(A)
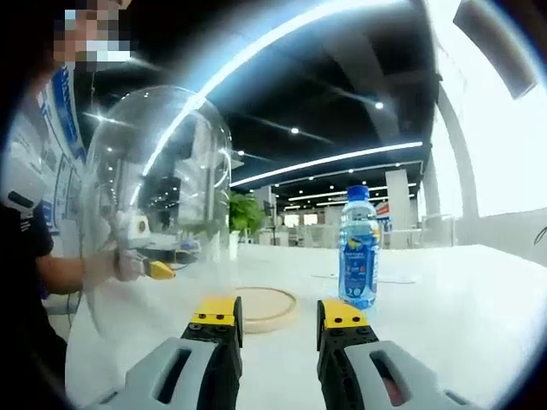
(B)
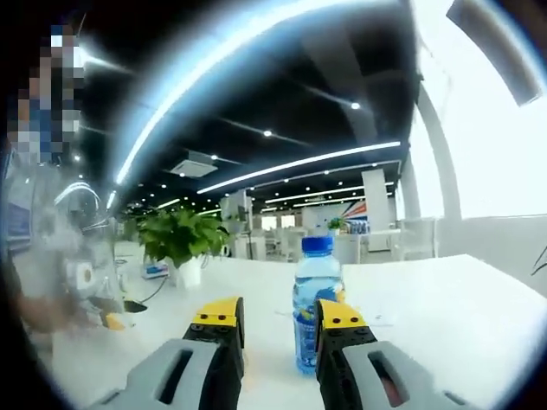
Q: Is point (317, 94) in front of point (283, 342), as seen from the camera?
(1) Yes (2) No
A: (2) No
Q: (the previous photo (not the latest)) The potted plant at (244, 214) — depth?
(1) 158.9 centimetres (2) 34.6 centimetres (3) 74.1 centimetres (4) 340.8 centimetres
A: (3) 74.1 centimetres
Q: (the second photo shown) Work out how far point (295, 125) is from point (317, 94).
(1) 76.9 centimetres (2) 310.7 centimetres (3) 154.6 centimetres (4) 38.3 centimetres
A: (1) 76.9 centimetres
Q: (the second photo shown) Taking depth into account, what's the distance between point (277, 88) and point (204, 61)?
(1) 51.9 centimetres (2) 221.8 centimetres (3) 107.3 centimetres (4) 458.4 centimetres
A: (3) 107.3 centimetres
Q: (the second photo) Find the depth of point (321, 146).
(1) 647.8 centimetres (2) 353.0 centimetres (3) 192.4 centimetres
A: (2) 353.0 centimetres
